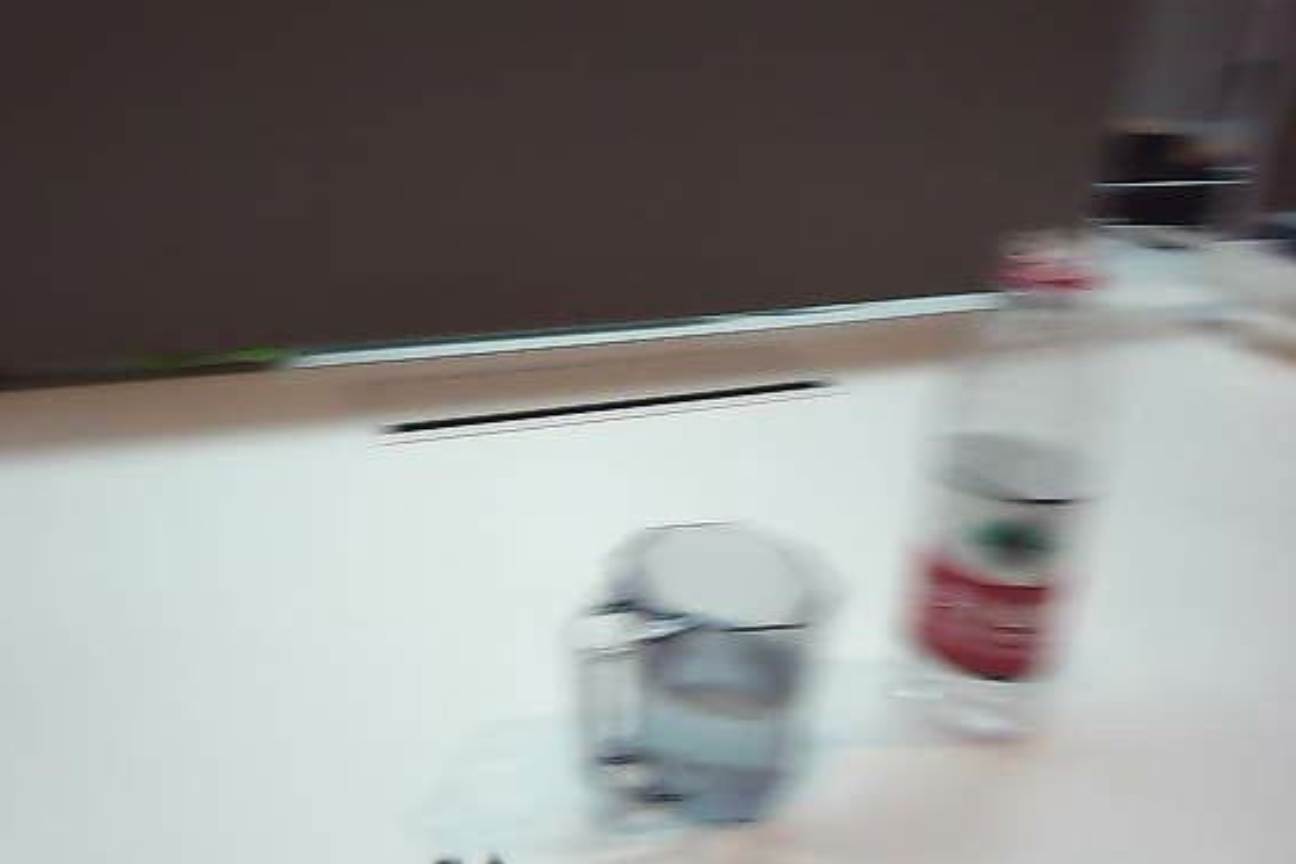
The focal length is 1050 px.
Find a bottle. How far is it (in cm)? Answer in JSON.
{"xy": [1009, 472], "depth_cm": 43.8}
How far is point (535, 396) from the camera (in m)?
0.840
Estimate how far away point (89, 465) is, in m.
0.694
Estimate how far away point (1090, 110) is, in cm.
102.1
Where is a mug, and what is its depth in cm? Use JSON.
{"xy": [695, 653], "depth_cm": 39.6}
